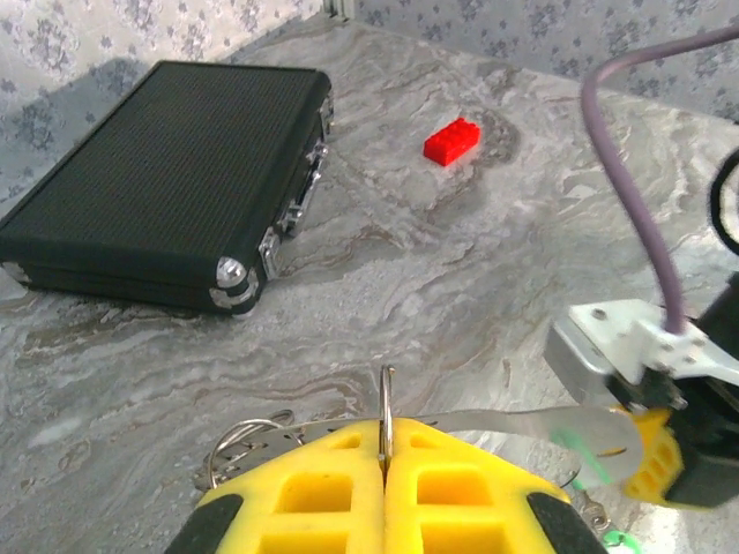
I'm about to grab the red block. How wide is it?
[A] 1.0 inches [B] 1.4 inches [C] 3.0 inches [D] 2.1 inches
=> B
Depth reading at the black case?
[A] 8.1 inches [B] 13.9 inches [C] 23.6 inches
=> B
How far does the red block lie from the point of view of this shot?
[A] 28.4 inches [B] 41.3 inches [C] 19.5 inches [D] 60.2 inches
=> C
